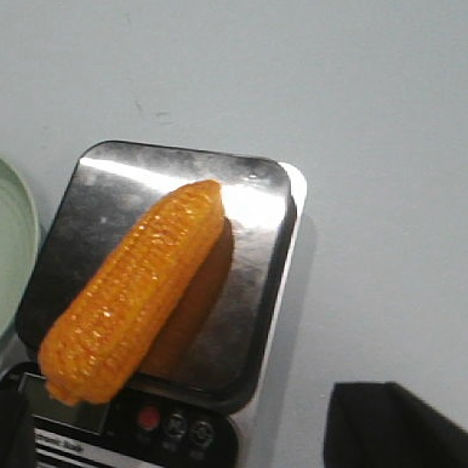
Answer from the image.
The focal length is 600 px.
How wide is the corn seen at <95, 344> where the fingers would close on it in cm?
4.2 cm
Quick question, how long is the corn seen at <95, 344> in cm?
13.4 cm
